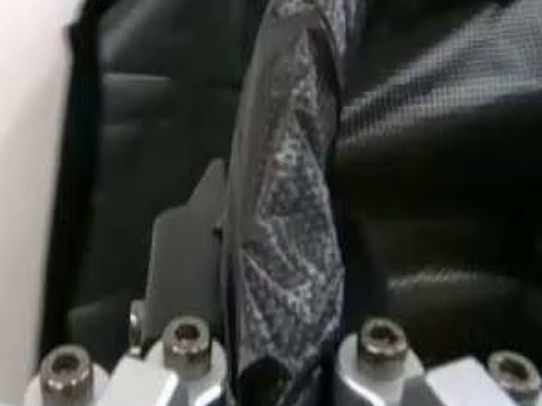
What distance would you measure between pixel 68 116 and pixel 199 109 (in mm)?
94

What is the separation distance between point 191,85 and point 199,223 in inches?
12.52

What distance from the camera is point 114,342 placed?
0.42 m

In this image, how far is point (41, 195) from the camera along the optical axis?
414mm

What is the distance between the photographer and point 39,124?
0.40 metres

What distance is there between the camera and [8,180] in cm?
39.5

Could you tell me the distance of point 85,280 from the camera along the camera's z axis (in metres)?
0.39

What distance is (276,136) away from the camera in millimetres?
107

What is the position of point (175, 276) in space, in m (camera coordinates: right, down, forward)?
(-0.018, 0.010, 0.107)

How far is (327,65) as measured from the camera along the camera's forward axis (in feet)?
0.35

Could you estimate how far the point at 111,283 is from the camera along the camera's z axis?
407mm

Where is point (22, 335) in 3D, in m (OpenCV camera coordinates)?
(-0.186, 0.074, 0.427)

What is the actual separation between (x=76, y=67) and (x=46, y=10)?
0.116ft

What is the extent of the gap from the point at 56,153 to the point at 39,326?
0.332ft
